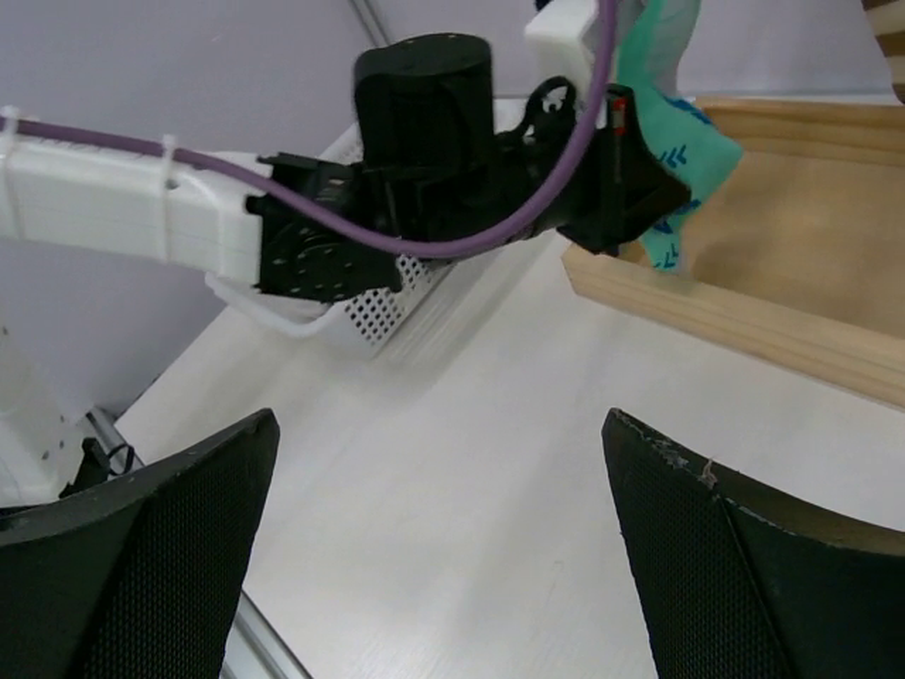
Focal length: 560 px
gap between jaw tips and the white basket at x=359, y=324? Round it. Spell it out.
forty-one centimetres
